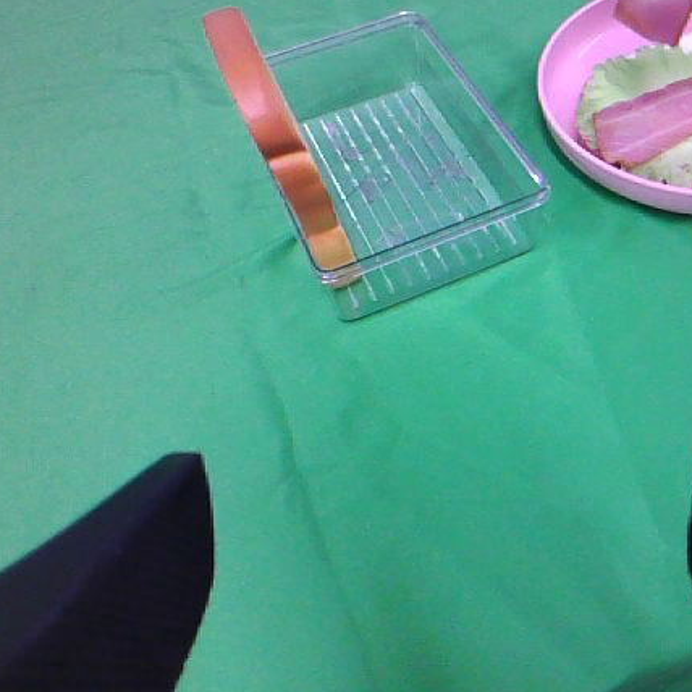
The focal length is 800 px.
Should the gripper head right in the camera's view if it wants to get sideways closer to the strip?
Yes.
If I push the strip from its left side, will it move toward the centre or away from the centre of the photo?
Away from the centre.
